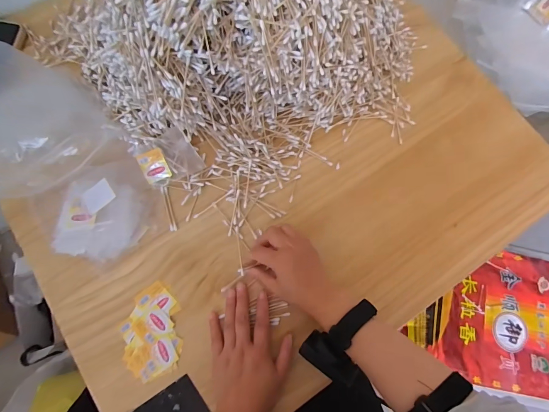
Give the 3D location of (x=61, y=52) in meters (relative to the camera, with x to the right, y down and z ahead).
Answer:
(-0.362, -0.260, 0.553)

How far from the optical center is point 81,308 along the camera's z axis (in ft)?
1.367

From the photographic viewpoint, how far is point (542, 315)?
91.3 centimetres

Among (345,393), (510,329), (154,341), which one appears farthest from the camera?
(510,329)

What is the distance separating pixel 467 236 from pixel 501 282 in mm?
683

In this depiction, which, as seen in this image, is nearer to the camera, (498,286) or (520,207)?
(520,207)

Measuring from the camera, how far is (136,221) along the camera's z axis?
44.7 centimetres

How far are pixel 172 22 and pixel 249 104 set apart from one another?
13.7 cm

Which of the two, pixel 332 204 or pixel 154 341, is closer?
pixel 154 341

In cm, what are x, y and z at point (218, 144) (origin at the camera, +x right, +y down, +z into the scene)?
(-8.8, -9.6, 49.3)

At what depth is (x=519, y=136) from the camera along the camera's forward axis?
0.504m

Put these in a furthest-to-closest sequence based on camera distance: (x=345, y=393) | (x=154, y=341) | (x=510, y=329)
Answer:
(x=510, y=329) → (x=345, y=393) → (x=154, y=341)

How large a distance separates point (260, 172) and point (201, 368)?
11.21 inches

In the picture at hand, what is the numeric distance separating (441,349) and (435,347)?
19mm

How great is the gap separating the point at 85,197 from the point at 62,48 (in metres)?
0.295

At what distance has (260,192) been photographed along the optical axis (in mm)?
468

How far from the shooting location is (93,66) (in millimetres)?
523

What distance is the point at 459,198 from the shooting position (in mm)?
471

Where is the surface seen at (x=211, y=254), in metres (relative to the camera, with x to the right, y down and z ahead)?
(-0.091, 0.072, 0.448)

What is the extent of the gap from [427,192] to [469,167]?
0.084 m

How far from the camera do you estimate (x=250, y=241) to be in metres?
0.448

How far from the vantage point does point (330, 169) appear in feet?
1.593
